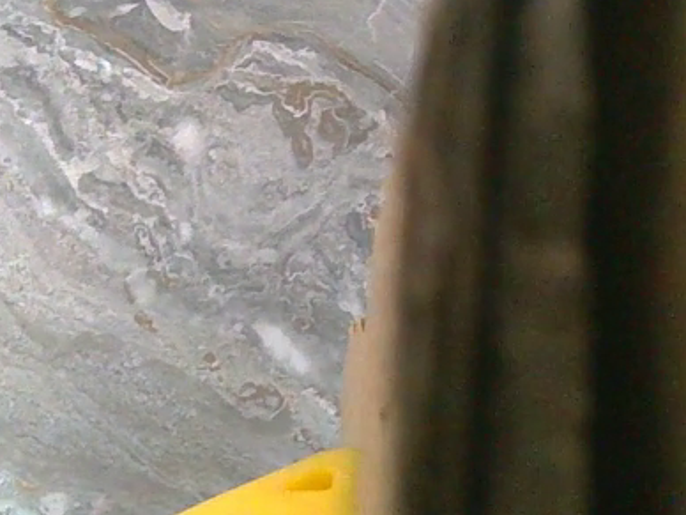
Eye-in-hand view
In camera coordinates, the spot at pixel (x=391, y=114) has a depth of thirty-seven centimetres.
The real-world distance between the spot at pixel (x=315, y=18) and the spot at pixel (x=16, y=0) is approximately fifteen centimetres.
In this image, the depth of the spot at pixel (x=57, y=170) is roughly thirty-two centimetres.
The z-distance from the camera to the spot at pixel (x=133, y=390) is thirty-one centimetres.
The z-distance from the camera to the spot at pixel (x=188, y=22) is thirty-five centimetres.
